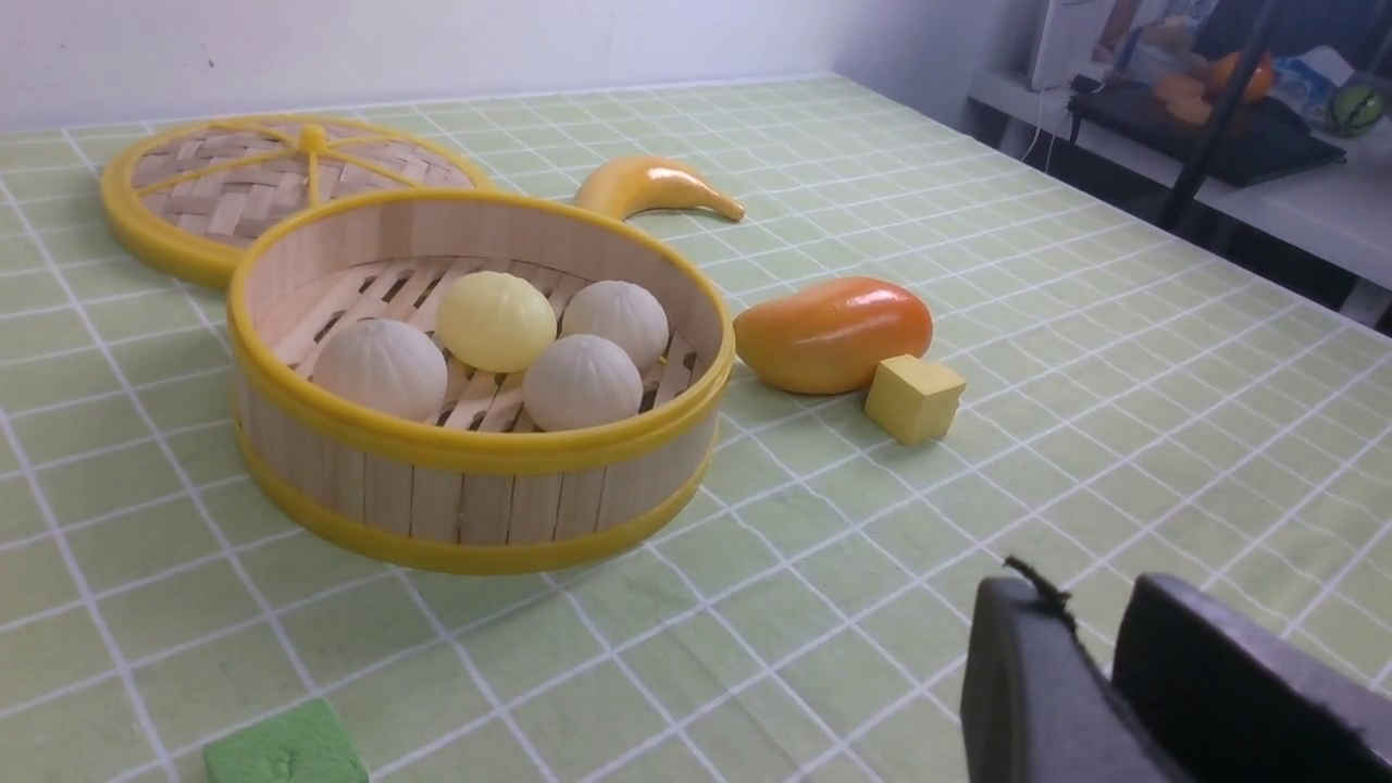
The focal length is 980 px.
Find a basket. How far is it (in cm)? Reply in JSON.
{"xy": [471, 493], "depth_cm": 37.0}
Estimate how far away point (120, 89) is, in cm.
66.3
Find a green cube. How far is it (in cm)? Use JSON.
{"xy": [297, 746], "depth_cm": 28.1}
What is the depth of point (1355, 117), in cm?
126.1
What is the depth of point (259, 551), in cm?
37.9
